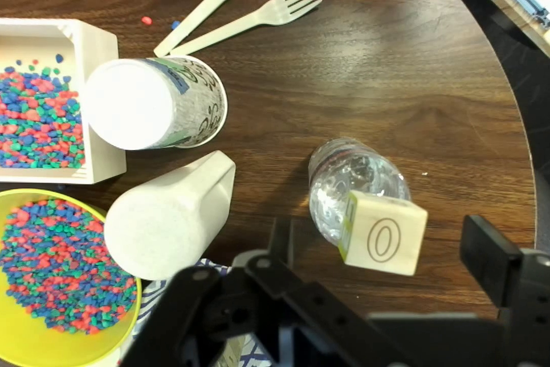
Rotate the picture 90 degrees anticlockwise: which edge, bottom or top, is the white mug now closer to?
Bottom.
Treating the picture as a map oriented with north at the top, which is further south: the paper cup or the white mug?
The white mug.
